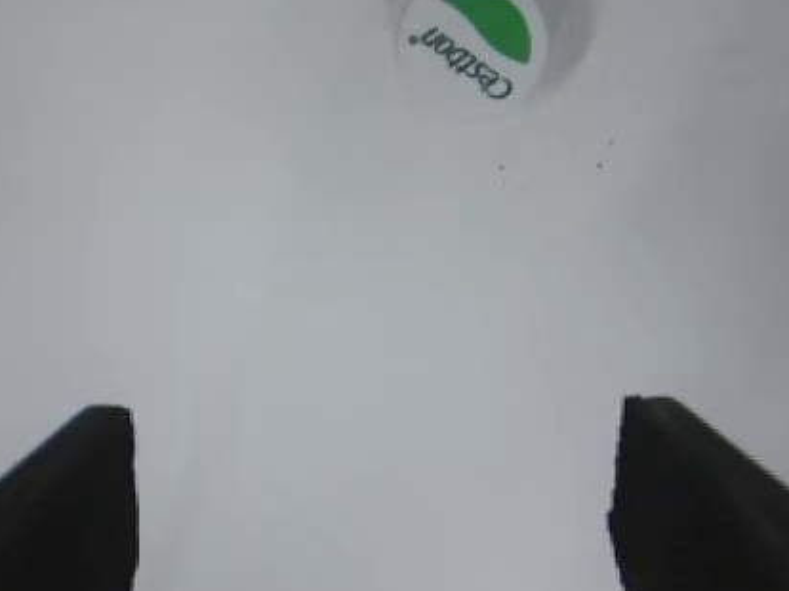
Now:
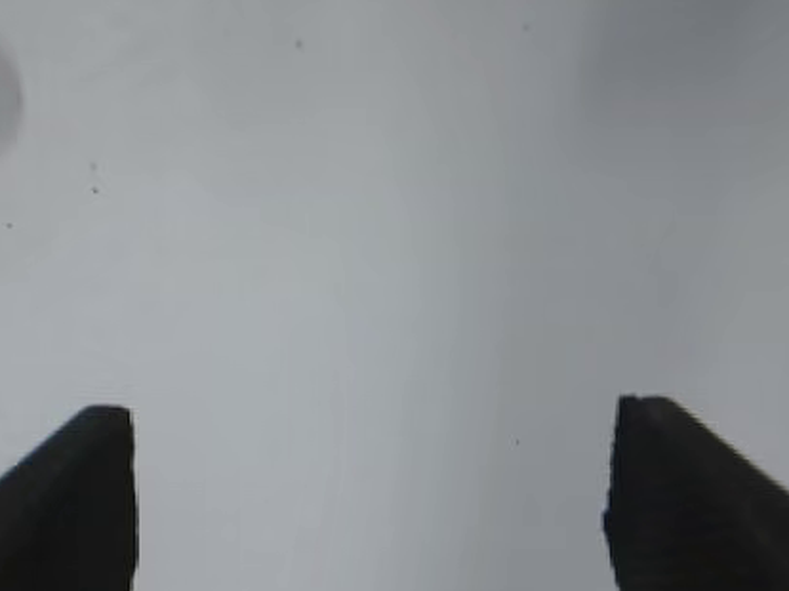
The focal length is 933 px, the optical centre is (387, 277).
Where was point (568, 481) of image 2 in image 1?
out of view
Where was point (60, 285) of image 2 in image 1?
[516, 237]
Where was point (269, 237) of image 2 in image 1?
[737, 265]
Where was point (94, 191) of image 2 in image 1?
[601, 165]
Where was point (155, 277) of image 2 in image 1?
[609, 263]
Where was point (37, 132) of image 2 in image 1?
[581, 91]
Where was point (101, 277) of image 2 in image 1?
[559, 245]
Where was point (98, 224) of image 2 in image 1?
[586, 195]
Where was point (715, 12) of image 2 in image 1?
out of view
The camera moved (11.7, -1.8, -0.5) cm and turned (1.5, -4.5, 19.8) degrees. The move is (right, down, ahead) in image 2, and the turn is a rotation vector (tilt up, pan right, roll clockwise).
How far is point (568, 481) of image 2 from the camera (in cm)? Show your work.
In image 1: out of view, so can't triangulate
Depth ~ 23.5 cm
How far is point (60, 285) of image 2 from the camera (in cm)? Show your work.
In image 1: (516, 237)
Lens distortion: small
Corrected for the turn = (516, 237) rotated by (-1.5, 4.5, -19.8) degrees = (573, 206)
Disparity in x = 573 - 60 = 513 px
Pixels from centre = 573 - 387 = 186 px
Depth = (focal length * move right - pixels from centre * move ahead) / disparity = (933 * 11.7 - 186 * (-0.5)) / 513 = (10916.1 - (-93)) / 513 = 11009.1 / 513 = 21.5 cm
